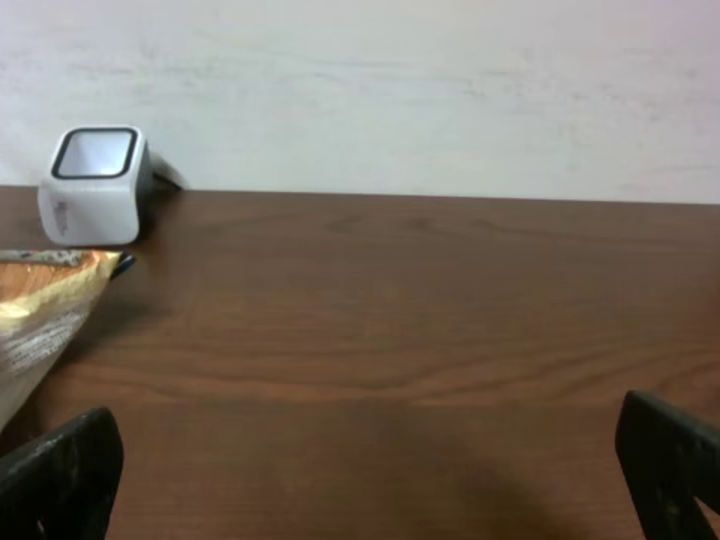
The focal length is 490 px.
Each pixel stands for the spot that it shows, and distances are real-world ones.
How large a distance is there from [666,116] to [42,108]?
2.324 feet

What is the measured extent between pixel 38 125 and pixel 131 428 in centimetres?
43.8

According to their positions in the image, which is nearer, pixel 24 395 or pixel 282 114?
pixel 24 395

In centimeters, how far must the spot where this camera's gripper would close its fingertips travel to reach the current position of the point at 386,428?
21.2

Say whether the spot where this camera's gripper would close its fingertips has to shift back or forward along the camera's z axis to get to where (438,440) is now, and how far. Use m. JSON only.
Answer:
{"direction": "forward", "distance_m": 0.195}

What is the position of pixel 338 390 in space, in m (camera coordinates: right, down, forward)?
(-0.014, 0.080, 0.323)

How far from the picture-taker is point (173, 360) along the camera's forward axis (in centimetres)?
34.2

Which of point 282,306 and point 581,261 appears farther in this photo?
point 581,261

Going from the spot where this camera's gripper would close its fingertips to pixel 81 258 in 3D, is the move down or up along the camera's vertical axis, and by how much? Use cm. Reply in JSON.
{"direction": "up", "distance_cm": 4.1}

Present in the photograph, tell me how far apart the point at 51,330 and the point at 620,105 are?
0.58 metres

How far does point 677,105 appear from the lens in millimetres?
543

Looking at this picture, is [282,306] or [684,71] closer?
[282,306]

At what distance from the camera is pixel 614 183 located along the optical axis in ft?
1.94

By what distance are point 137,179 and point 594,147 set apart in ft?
1.65

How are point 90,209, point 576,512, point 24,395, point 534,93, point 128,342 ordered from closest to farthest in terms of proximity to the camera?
point 576,512 → point 24,395 → point 128,342 → point 90,209 → point 534,93

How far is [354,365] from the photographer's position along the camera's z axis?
1.129ft

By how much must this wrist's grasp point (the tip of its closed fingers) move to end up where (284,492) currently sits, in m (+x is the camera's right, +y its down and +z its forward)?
(-0.040, 0.084, 0.164)

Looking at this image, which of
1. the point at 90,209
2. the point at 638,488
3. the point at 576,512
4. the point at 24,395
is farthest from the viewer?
the point at 90,209

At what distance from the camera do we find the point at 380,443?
0.945 feet

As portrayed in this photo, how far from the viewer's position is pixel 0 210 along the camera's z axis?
20.97 inches

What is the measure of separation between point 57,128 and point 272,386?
0.44m

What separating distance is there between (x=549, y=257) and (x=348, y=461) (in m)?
0.31

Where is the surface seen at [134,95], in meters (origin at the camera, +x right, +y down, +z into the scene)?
(-0.252, -0.195, 0.538)

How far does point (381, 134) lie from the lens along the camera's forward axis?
1.838 ft

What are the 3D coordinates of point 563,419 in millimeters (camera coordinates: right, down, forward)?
(128, 94, 307)

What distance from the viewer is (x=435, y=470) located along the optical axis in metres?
0.27

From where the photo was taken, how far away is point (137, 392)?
1.037ft
